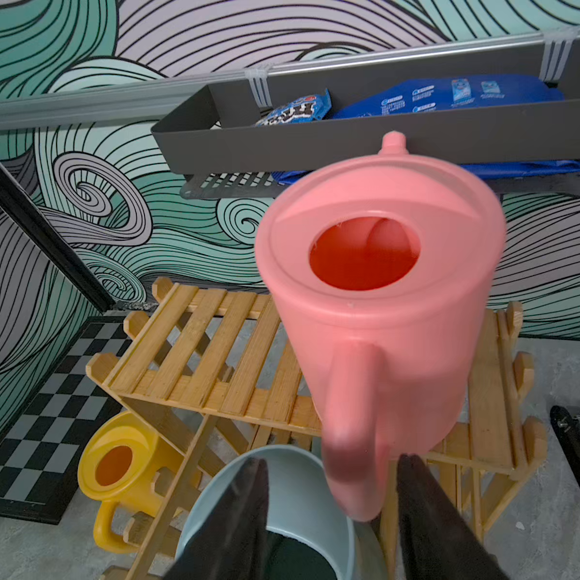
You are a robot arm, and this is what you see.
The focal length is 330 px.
- Align with the yellow container located at (125, 454): left or right? Reply in plain English.
- To bring the tool in line with the yellow container located at (125, 454), nudge it left.
- How far ahead of the fingertips is the yellow container located at (125, 454), measured along the gripper's pointing direction? Reply in plain English.
- Looking down the gripper's axis, the fingertips are behind the yellow container located at (125, 454) by 20.2 centimetres.
